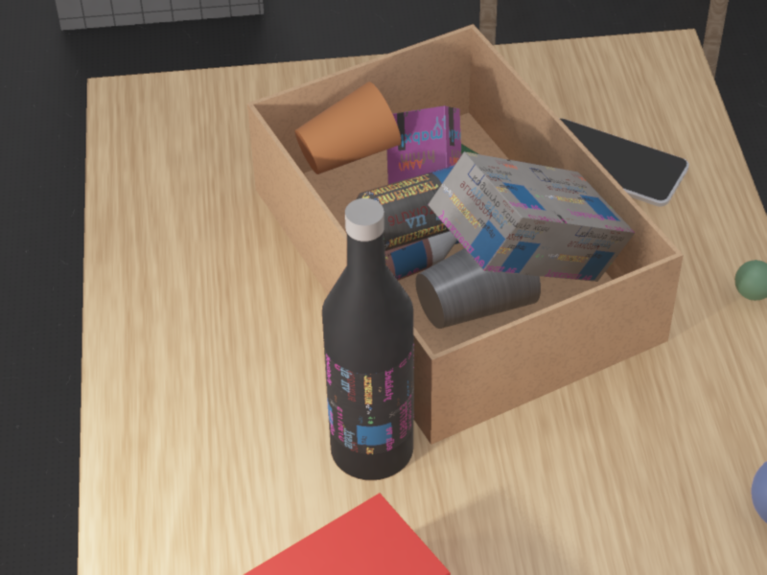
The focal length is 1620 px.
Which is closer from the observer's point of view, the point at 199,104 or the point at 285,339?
the point at 285,339

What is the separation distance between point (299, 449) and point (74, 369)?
1010 millimetres

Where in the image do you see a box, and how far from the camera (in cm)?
[529, 218], 140.9 cm

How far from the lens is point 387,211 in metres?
1.517

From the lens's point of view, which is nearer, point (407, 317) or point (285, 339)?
point (407, 317)

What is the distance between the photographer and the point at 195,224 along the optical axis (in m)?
1.673

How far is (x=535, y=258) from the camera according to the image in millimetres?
1460

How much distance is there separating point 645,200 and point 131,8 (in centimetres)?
150.1

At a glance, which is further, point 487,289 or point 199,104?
point 199,104

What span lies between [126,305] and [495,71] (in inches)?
17.66

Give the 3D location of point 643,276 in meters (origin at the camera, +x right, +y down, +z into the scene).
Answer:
(0.234, -0.010, 1.462)

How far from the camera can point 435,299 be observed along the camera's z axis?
1.522 meters

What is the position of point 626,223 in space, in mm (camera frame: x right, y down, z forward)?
(230, -60, 1535)

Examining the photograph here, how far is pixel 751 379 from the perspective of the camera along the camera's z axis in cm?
152.4

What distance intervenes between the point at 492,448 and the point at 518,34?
1.581 meters

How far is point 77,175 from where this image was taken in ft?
8.836

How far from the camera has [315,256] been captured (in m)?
1.594

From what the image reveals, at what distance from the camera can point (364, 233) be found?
1252 millimetres
